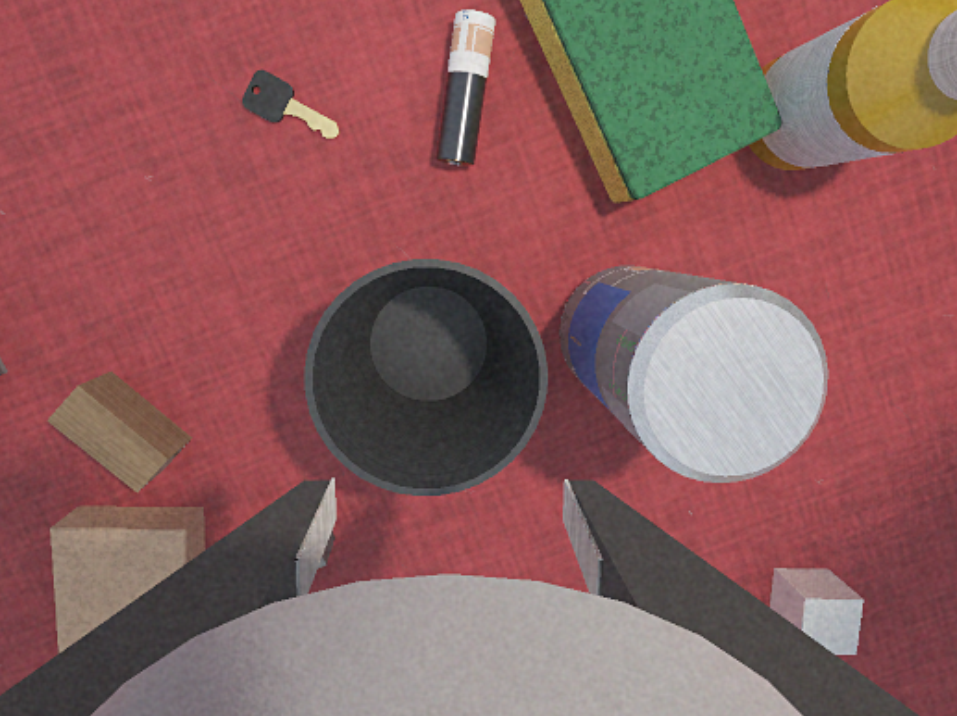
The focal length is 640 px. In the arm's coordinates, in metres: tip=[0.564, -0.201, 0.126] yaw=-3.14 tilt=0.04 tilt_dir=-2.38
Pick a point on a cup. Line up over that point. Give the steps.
Cup: at (426, 378)
Spot straight below the gripper: (441, 361)
Error right in the image ≈ -0.007 m
Error up in the image ≈ -0.008 m
Image right, in the arm's axes = (cos(yaw), sin(yaw)) = (cos(-3.14), sin(-3.14)) = (-1.000, -0.002)
Image up, in the arm's axes = (-sin(yaw), cos(yaw)) = (0.002, -1.000)
Move = error right × image right + error up × image up = -0.007 × (-1.000, -0.002) + (-0.008) × (0.002, -1.000) = (0.007, 0.008) m
Target = tip + move = (0.564, -0.201) + (0.007, 0.008) = (0.571, -0.193) m
Length of the move = √(0.007² + 0.008²) = 0.011 m
Lined up already (within 0.02 m)? 0.011 < 0.02, so yes
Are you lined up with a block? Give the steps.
Block: at (119, 430)
Spot straight below the gripper: (441, 361)
Error right in the image ≈ -0.145 m
Error up in the image ≈ -0.027 m
Image right, in the arm's axes = (cos(yaw), sin(yaw)) = (cos(-3.14), sin(-3.14)) = (-1.000, -0.002)
Image up, in the arm's axes = (-sin(yaw), cos(yaw)) = (0.002, -1.000)
Move = error right × image right + error up × image up = -0.145 × (-1.000, -0.002) + (-0.027) × (0.002, -1.000) = (0.145, 0.027) m
Target = tip + move = (0.564, -0.201) + (0.145, 0.027) = (0.709, -0.174) m
Length of the move = √(0.145² + 0.027²) = 0.147 m
Lined up (within 0.02 m)? 0.147 ≥ 0.02, so no
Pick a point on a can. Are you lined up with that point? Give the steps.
Can: at (698, 369)
Spot straight below the gripper: (441, 361)
Error right in the image ≈ 0.079 m
Error up in the image ≈ 0.022 m
Image right, in the arm's axes = (cos(yaw), sin(yaw)) = (cos(-3.14), sin(-3.14)) = (-1.000, -0.002)
Image up, in the arm's axes = (-sin(yaw), cos(yaw)) = (0.002, -1.000)
Move = error right × image right + error up × image up = 0.079 × (-1.000, -0.002) + 0.022 × (0.002, -1.000) = (-0.079, -0.022) m
Target = tip + move = (0.564, -0.201) + (-0.079, -0.022) = (0.485, -0.223) m
Length of the move = √((-0.079)² + (-0.022)²) = 0.082 m
Lined up (within 0.02 m)? 0.082 ≥ 0.02, so no
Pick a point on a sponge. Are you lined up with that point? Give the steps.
Sponge: at (648, 45)
Spot straight below the gripper: (441, 361)
Error right in the image ≈ 0.085 m
Error up in the image ≈ 0.142 m
Image right, in the arm's axes = (cos(yaw), sin(yaw)) = (cos(-3.14), sin(-3.14)) = (-1.000, -0.002)
Image up, in the arm's axes = (-sin(yaw), cos(yaw)) = (0.002, -1.000)
Move = error right × image right + error up × image up = 0.085 × (-1.000, -0.002) + 0.142 × (0.002, -1.000) = (-0.085, -0.142) m
Target = tip + move = (0.564, -0.201) + (-0.085, -0.142) = (0.479, -0.343) m
Length of the move = √((-0.085)² + (-0.142)²) = 0.165 m
Lined up (within 0.02 m)? 0.165 ≥ 0.02, so no
